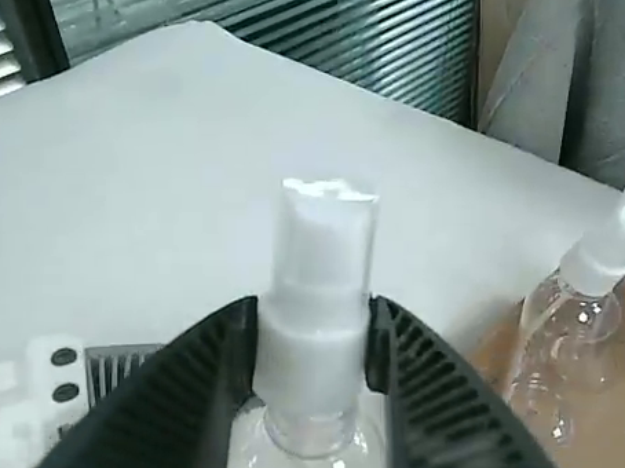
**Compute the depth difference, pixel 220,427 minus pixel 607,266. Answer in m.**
-0.148

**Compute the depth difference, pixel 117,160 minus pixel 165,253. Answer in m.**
0.096

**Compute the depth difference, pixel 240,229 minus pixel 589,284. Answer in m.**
0.207

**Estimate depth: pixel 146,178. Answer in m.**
0.520

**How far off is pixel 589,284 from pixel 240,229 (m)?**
0.269

